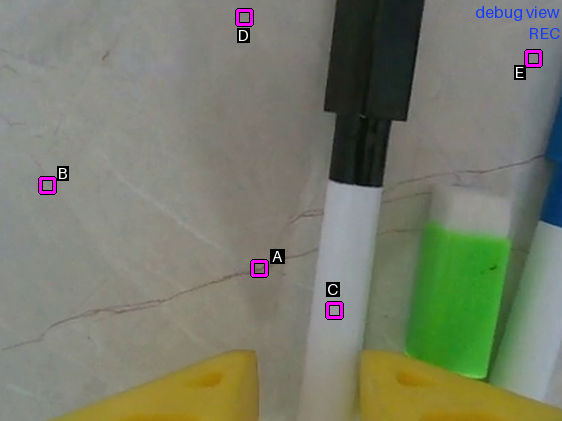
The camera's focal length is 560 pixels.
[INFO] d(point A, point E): 0.06 metres
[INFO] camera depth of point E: 0.10 metres
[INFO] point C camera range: 0.09 metres
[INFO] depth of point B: 0.09 metres
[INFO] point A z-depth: 0.10 metres
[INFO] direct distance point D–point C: 0.05 metres
